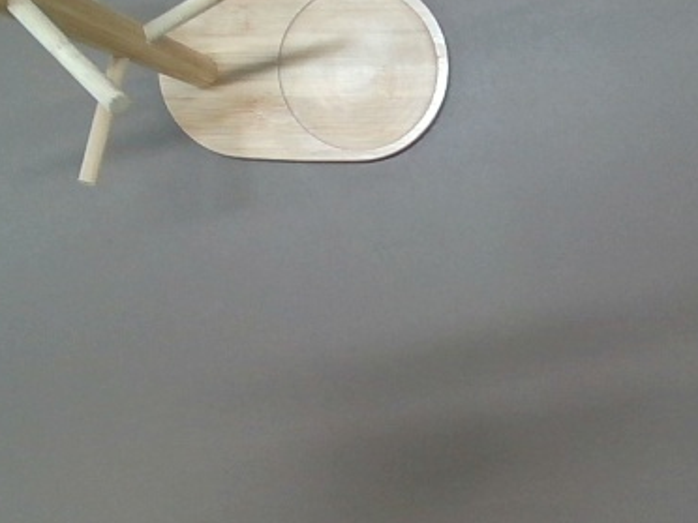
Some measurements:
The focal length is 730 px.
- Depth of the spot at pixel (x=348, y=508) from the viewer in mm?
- 596 mm
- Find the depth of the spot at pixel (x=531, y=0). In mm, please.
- 529 mm
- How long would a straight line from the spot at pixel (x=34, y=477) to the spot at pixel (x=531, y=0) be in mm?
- 555 mm
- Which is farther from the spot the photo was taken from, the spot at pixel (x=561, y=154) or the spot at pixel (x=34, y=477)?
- the spot at pixel (x=34, y=477)
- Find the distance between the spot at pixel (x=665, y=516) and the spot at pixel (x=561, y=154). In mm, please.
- 303 mm
